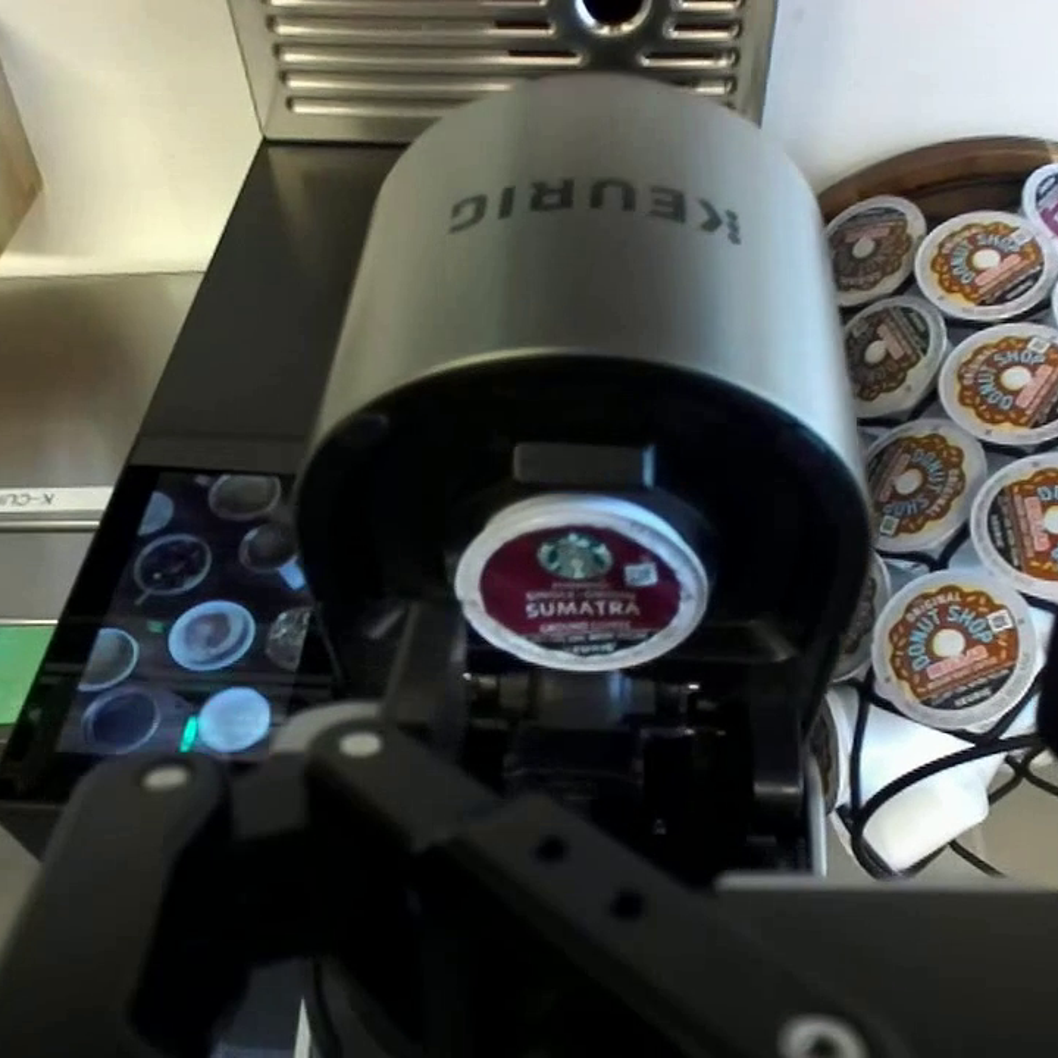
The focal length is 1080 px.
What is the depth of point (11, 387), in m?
0.50
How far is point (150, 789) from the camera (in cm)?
10.5
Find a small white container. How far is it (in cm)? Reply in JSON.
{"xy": [986, 269], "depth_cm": 40.7}
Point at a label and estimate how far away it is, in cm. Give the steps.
Pixel: (581, 589)
Opposite edges: (484, 567), (678, 612)
Size in the image = √((678 − 484)² + (612 − 567)²) = 199 px
True size ≈ 4.1 cm
Distance from the camera = focal length × true size ÷ size in the image = 1080 × 4.1 ÷ 199 = 22.3 cm
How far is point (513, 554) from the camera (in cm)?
21.1
